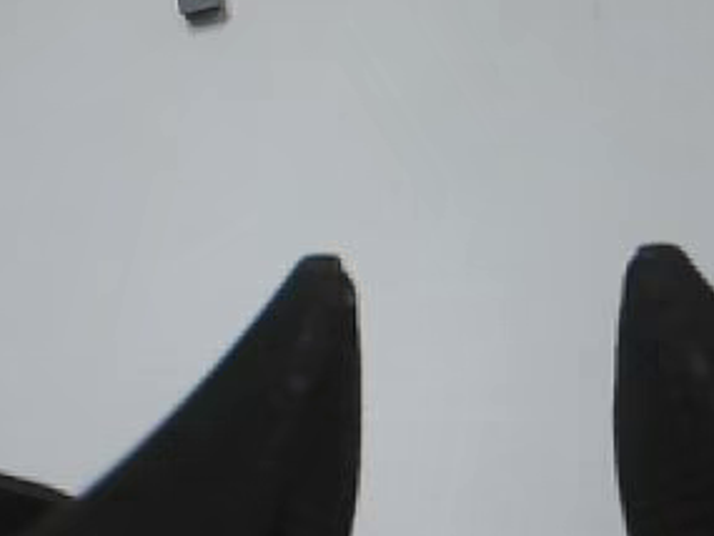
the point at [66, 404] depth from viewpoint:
0.373 metres.
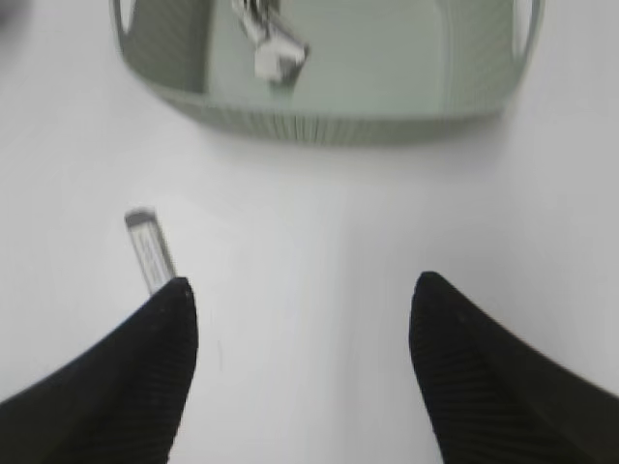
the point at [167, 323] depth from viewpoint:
0.097 metres.
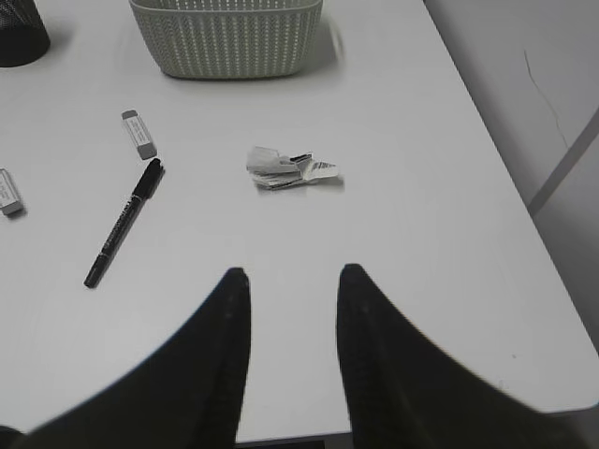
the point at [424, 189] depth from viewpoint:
0.425 metres.
